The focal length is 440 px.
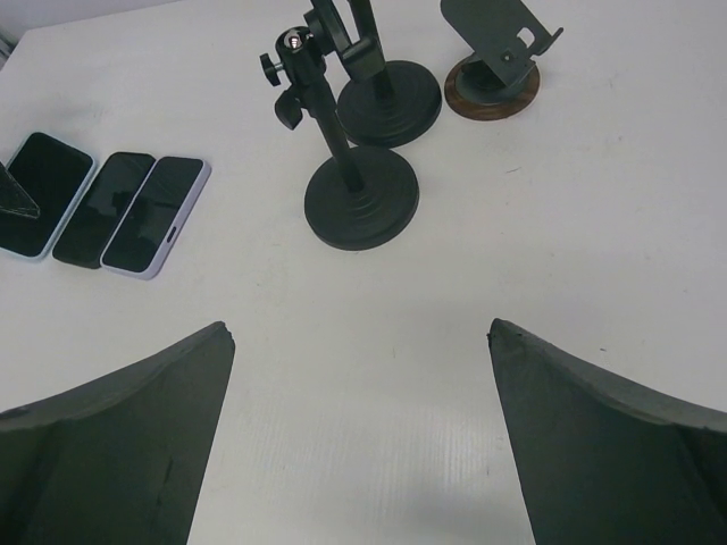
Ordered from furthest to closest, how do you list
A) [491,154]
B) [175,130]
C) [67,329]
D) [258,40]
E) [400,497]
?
[258,40]
[175,130]
[67,329]
[491,154]
[400,497]

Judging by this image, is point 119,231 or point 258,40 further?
point 258,40

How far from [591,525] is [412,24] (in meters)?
0.56

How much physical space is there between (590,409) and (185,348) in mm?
95

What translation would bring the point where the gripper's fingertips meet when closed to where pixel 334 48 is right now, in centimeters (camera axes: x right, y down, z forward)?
(-1.7, -15.5, 11.4)

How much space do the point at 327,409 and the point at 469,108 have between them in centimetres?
31.4

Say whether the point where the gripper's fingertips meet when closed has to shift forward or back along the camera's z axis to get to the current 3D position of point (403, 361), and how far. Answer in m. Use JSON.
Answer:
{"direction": "forward", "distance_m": 0.204}

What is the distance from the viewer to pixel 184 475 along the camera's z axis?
0.11 metres

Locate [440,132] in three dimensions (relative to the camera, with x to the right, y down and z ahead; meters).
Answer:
(0.075, -0.146, 0.442)

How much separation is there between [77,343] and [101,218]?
0.472ft

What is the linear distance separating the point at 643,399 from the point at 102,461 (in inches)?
3.87

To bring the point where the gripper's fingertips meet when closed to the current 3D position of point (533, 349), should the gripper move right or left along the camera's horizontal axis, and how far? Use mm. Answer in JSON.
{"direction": "right", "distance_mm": 45}

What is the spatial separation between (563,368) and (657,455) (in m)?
0.04

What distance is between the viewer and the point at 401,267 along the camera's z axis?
0.39 metres

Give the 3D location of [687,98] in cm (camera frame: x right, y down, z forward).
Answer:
(28.6, -16.0, 38.9)

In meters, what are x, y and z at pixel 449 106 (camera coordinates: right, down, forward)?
(0.087, -0.177, 0.453)

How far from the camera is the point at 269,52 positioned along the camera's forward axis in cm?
56.6

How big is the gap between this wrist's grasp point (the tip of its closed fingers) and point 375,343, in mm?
219

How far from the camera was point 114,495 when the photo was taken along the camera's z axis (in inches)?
3.14

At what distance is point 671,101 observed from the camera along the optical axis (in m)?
0.39

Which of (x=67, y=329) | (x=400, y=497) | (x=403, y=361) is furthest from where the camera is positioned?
(x=67, y=329)

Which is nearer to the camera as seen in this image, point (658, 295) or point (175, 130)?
point (658, 295)

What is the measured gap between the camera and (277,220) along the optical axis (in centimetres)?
44.6

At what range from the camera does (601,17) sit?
45.3 centimetres

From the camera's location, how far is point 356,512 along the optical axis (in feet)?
1.04

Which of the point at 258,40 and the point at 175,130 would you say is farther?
the point at 258,40

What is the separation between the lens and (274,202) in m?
0.46
